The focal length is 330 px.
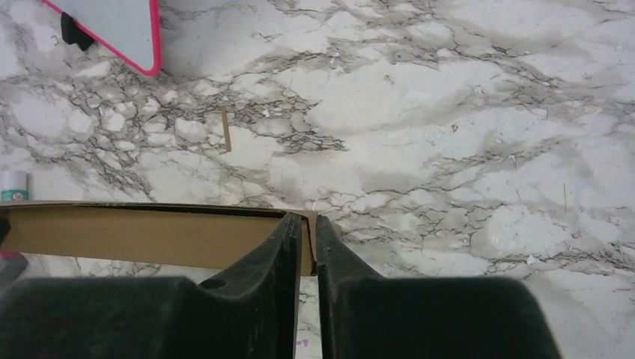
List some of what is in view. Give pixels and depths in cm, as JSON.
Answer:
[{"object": "paper box", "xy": [135, 235], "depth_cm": 18.4}]

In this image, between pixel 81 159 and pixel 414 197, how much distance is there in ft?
1.163

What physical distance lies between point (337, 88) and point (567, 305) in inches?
11.02

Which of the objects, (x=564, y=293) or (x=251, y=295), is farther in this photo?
(x=564, y=293)

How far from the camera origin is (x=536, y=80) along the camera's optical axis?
0.304m

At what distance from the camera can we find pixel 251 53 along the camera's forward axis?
13.71 inches

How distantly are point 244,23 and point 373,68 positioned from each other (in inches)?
5.99

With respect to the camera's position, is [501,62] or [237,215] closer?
[237,215]

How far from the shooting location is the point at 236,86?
34.3 cm

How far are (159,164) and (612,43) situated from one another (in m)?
0.456

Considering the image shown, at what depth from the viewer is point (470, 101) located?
0.308 metres

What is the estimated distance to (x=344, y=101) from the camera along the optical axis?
325 millimetres

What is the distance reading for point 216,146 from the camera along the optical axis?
33.4cm

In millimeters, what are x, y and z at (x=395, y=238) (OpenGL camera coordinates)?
(69, -52, -295)

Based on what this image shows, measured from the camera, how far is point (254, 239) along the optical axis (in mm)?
175

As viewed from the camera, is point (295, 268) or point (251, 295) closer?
point (251, 295)

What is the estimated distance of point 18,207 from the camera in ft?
0.646

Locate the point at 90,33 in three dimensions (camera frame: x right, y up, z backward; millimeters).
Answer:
(-248, 160, -347)
